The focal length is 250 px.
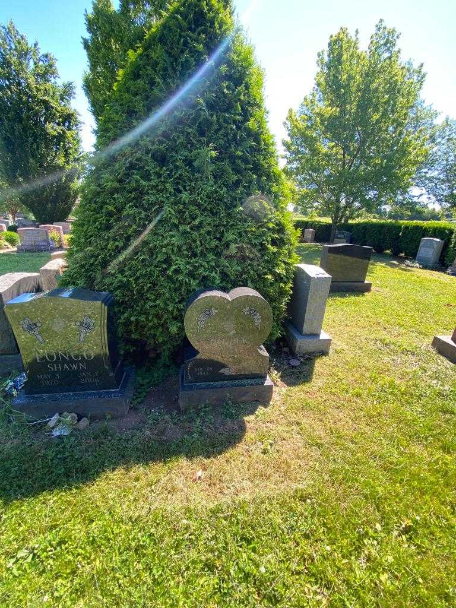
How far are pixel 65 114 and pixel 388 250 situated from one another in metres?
22.0

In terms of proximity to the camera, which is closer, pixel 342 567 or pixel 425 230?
pixel 342 567

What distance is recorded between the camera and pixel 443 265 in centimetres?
1152

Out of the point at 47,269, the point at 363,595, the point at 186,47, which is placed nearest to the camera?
the point at 363,595

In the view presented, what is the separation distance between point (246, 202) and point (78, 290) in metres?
2.32

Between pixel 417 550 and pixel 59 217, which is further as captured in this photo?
pixel 59 217

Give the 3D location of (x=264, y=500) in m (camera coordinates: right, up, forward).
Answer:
(0.30, -1.60, 2.06)

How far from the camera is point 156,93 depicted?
9.91ft

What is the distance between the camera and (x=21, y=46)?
51.1 feet

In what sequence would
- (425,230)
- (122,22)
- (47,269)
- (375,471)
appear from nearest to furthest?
(375,471) → (47,269) → (122,22) → (425,230)

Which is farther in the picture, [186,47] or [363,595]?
[186,47]

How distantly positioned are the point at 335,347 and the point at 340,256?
12.5ft

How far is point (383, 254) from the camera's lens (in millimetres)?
15180

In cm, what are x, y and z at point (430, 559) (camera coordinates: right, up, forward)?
(138, -174, 173)

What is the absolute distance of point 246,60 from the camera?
10.6ft

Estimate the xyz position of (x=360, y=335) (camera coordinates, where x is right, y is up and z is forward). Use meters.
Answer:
(2.56, -0.61, 4.88)

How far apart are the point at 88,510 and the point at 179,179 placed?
340cm

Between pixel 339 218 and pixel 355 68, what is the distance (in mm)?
8185

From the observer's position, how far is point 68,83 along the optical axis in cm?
1681

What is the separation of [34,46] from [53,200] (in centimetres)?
925

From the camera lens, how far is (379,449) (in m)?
2.54

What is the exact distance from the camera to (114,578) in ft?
5.26

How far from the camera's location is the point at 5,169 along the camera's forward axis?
1543cm
